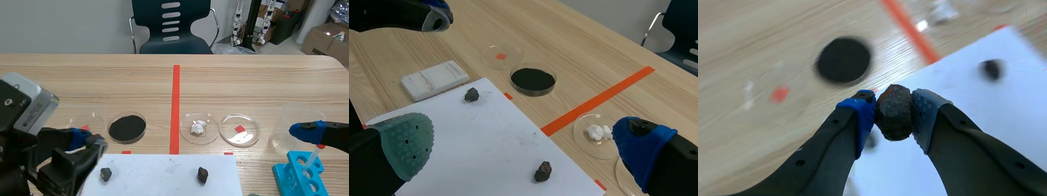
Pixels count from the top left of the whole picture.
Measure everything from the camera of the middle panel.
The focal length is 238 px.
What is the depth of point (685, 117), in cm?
44.1
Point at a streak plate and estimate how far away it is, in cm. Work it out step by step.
Position in the image: (434, 80)
Opposite edges: (406, 90), (463, 70)
Span in the image = sqrt((463 - 406)^2 + (90 - 70)^2) = 60 px
True span ≈ 10.4 cm
Distance from the camera = focal length * true span / span in the image = 238 * 10.4 / 60 = 41.3 cm
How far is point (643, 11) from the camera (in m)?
1.15
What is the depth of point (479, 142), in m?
0.36
